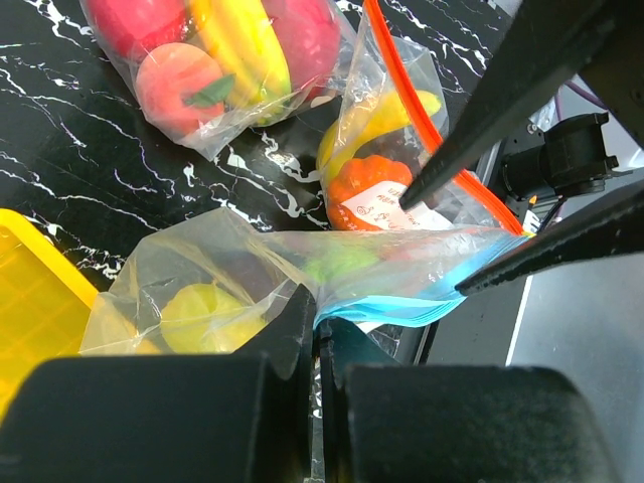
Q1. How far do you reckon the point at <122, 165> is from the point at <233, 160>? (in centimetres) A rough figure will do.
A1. 10

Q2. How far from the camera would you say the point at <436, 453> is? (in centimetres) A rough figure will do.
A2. 3

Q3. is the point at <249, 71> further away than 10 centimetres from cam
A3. Yes

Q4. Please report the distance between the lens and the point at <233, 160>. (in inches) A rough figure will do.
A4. 16

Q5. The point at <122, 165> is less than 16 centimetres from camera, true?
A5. No

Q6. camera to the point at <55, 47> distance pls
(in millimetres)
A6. 346

